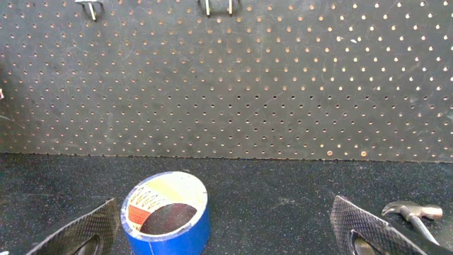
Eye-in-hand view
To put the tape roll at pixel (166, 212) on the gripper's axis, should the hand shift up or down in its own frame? down
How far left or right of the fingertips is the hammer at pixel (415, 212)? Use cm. right by 21.2
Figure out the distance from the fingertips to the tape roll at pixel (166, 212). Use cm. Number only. 21.8
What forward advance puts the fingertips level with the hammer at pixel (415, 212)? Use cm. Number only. 11.6
